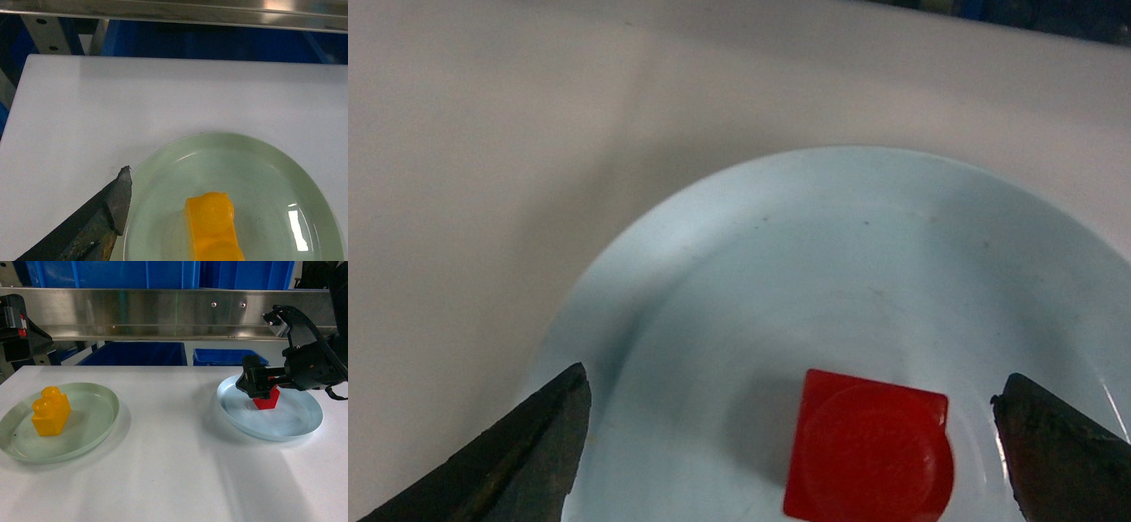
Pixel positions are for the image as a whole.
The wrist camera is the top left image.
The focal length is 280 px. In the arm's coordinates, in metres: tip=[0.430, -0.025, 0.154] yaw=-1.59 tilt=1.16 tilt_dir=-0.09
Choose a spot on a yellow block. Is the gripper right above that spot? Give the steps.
Yellow block: pixel (216, 242)
Spot straight below the gripper: (211, 243)
Error right in the image ≈ 0.003 m
Error up in the image ≈ 0.001 m
Image right, in the arm's axes = (cos(yaw), sin(yaw)) = (cos(-1.59), sin(-1.59)) = (-0.019, -1.000)
Image up, in the arm's axes = (-sin(yaw), cos(yaw)) = (1.000, -0.019)
Move = error right × image right + error up × image up = 0.003 × (-0.019, -1.000) + 0.001 × (1.000, -0.019) = (0.001, -0.003) m
Target = tip + move = (0.430, -0.025) + (0.001, -0.003) = (0.431, -0.028) m
Length of the move = √(0.001² + (-0.003)²) = 0.003 m
Lined up (within 0.02 m)? 0.003 < 0.02, so yes
